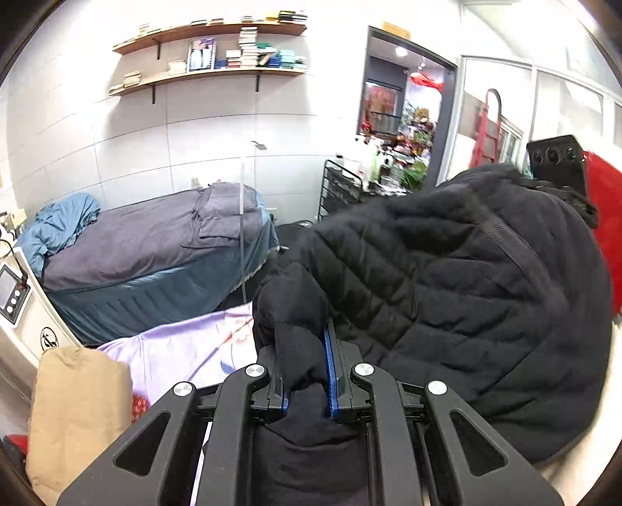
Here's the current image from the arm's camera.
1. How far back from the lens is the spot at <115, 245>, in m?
That's 0.839 m.
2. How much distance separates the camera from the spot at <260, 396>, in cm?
Close to 6.9 cm.
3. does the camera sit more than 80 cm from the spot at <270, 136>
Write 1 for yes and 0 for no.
1
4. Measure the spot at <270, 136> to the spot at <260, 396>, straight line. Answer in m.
1.584 m
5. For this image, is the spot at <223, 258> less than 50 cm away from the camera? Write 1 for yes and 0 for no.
0
